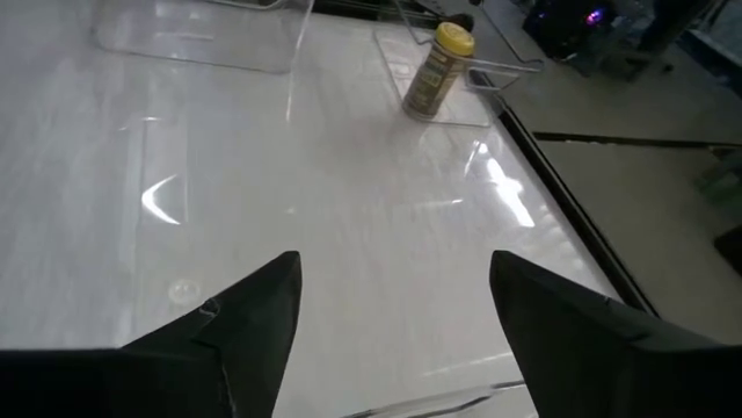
the yellow-lidded spice jar located at 442,67 physical width: 4.4 cm
the yellow-lidded spice jar located at 442,67 long side: 12.0 cm
measured depth of the yellow-lidded spice jar located at 442,67: 45.0 cm
